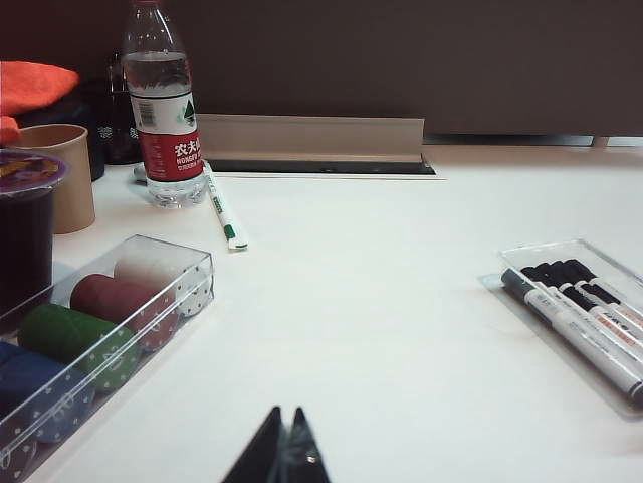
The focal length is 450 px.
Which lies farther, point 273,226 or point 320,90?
point 320,90

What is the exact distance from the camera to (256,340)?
0.33m

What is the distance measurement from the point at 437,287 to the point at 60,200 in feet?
1.23

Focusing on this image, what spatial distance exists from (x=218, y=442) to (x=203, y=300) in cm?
13.0

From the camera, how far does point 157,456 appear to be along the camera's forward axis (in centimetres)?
25.0

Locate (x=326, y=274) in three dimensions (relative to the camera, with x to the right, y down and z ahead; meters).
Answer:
(-0.004, 0.029, 0.415)

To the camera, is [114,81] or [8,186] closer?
[8,186]

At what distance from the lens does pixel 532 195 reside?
0.58 metres

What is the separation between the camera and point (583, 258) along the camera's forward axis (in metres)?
0.45

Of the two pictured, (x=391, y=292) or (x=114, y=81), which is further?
(x=114, y=81)

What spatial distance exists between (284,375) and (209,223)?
242mm

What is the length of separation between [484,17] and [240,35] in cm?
34.9

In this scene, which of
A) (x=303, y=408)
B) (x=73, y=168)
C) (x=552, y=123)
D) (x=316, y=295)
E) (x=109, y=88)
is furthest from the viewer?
(x=552, y=123)

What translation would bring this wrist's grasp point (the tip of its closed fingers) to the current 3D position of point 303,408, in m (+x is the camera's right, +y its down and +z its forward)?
(-0.007, 0.064, 0.187)

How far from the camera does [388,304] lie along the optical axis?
1.239 ft

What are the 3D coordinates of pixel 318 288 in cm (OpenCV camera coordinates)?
(-1.0, 4.0, 39.5)

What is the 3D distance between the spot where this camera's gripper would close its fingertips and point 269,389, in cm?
20.9

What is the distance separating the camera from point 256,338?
0.34 metres

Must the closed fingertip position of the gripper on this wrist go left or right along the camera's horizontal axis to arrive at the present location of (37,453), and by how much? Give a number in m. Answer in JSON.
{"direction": "left", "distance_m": 0.144}

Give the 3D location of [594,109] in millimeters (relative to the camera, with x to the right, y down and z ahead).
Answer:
(420, -212, 728)

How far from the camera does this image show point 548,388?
303mm

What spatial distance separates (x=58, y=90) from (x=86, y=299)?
42.8 cm

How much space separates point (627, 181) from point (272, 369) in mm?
582

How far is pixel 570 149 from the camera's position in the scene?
0.76 m

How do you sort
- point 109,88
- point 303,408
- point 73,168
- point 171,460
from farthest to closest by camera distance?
point 109,88
point 73,168
point 303,408
point 171,460

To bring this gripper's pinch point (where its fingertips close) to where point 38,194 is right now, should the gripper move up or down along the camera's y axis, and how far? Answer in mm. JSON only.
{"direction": "up", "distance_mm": 71}

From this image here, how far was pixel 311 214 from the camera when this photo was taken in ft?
1.71
